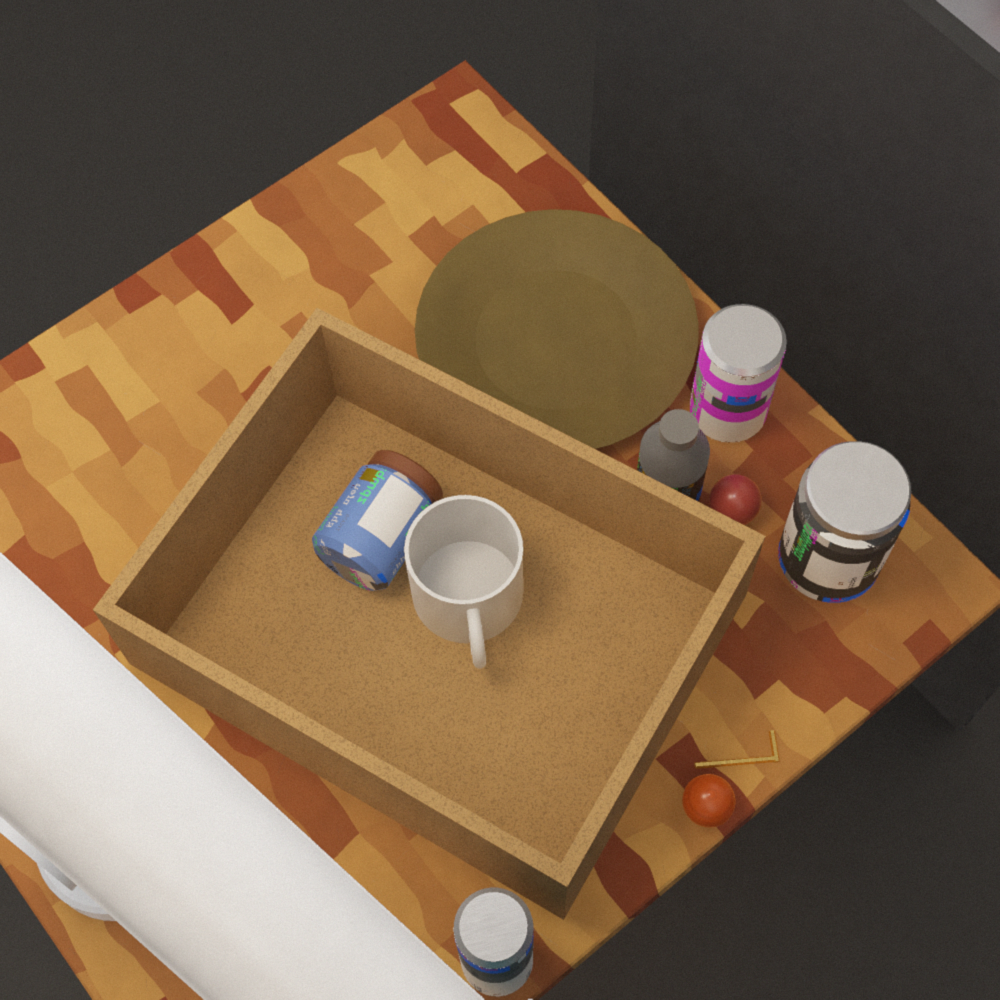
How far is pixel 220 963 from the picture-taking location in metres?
0.573

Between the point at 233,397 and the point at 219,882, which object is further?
the point at 233,397

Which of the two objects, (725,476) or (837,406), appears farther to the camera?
(837,406)

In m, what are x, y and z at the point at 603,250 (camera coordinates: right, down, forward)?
(0.092, -0.223, 1.429)

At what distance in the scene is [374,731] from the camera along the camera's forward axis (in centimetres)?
125.3

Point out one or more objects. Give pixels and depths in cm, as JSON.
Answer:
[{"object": "can", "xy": [494, 941], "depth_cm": 105.5}]

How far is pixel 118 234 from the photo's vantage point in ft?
7.700

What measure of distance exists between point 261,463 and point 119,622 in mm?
196

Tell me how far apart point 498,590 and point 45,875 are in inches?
15.54

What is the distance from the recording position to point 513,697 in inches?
49.74

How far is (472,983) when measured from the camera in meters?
1.152

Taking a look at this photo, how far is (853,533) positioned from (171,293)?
2.118ft

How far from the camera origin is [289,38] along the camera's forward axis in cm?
249.8

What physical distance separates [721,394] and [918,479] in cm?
49.5

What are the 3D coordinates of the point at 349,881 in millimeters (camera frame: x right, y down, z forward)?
(-57, 144, 604)

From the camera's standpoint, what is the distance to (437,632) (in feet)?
4.198

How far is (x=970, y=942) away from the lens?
6.220 ft

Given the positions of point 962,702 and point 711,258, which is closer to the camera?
point 711,258
